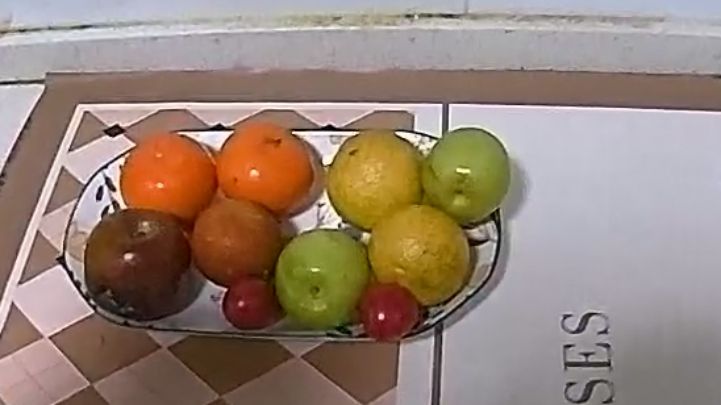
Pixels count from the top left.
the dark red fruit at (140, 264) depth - 450 millimetres
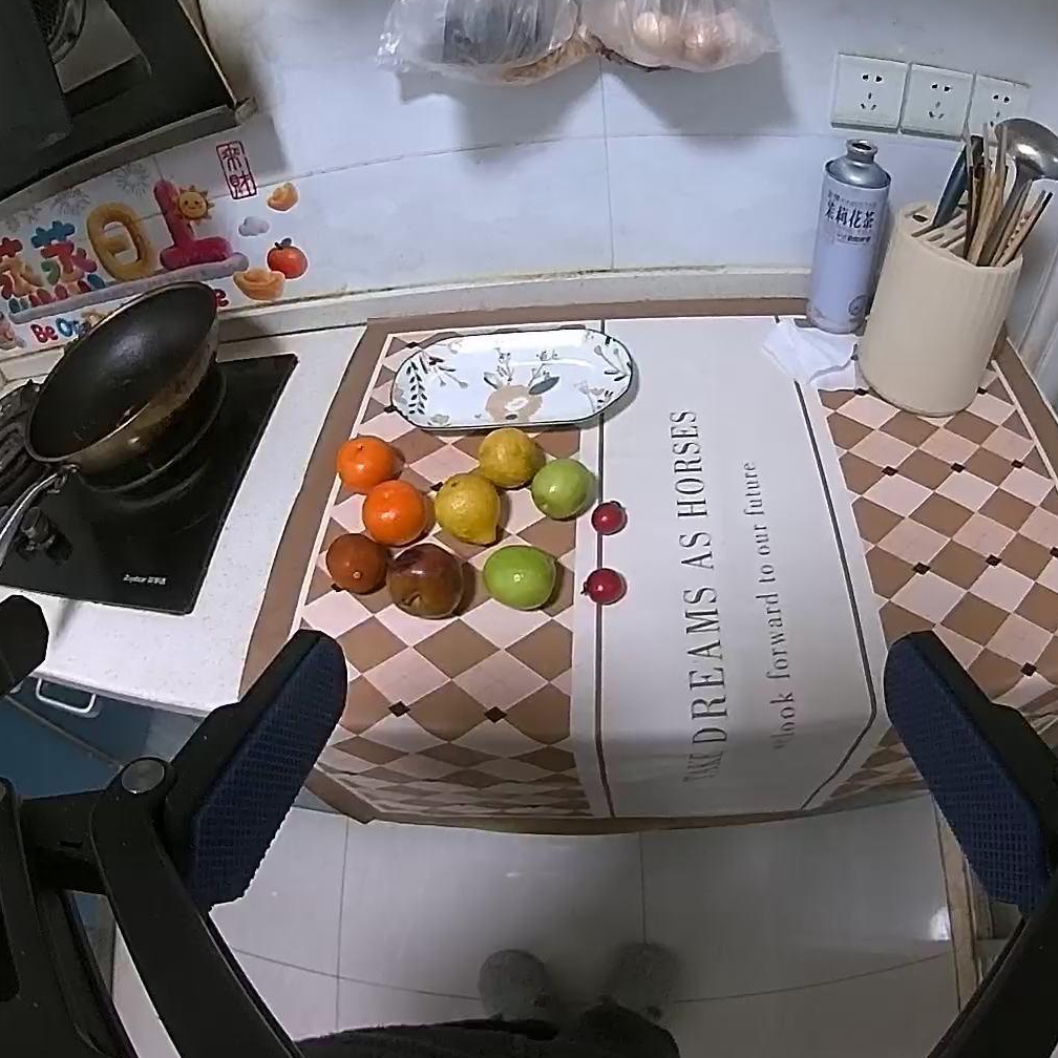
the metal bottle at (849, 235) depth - 691 millimetres
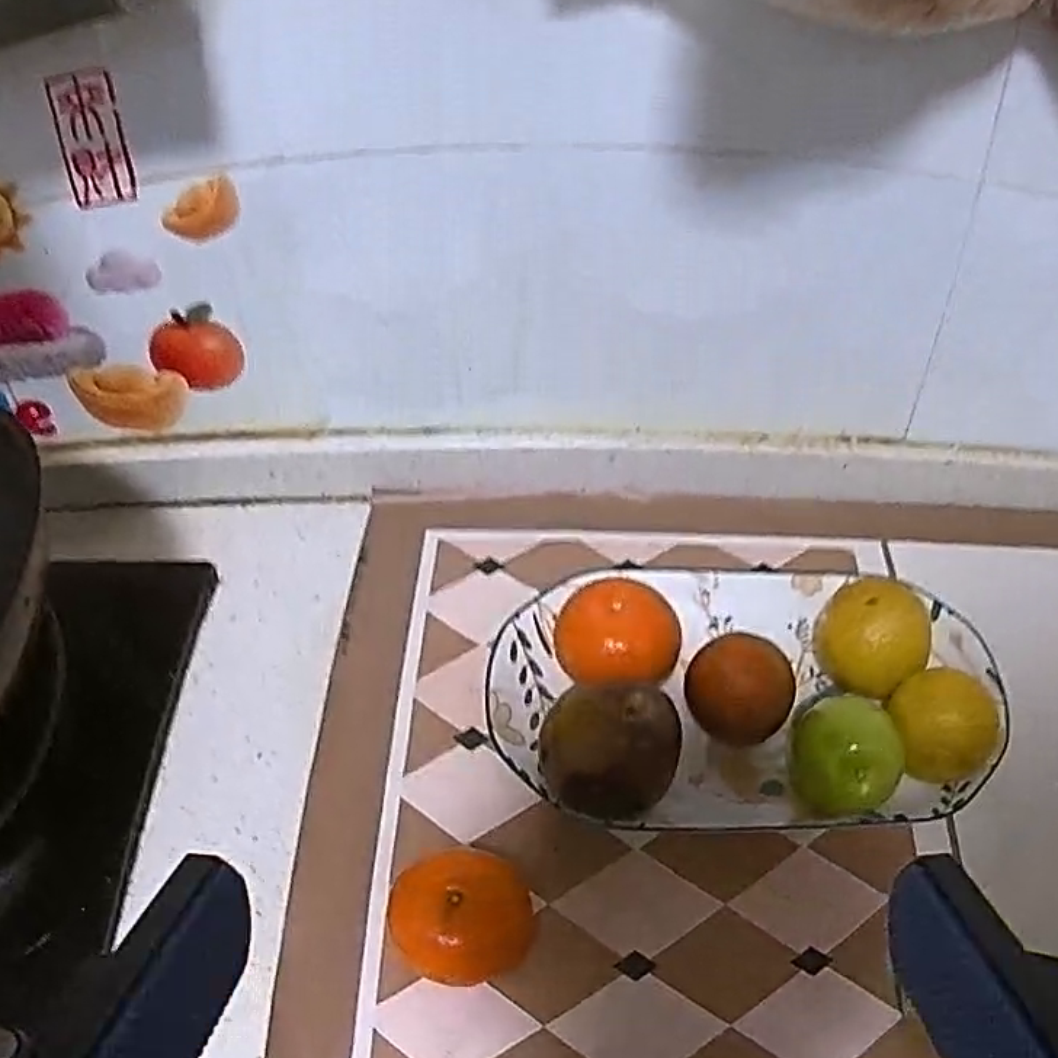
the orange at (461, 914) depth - 357 millimetres
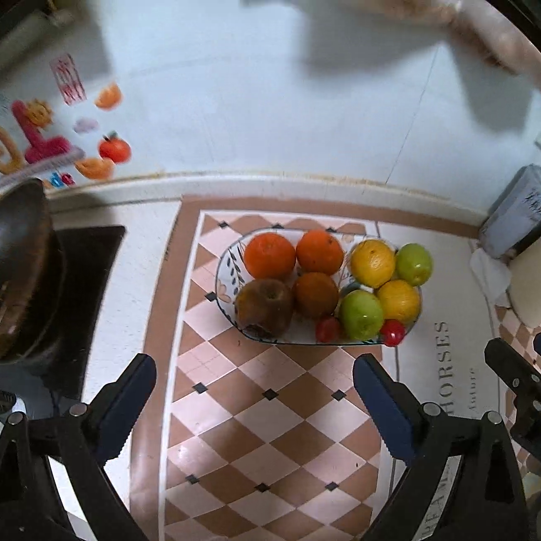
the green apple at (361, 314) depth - 258 millimetres
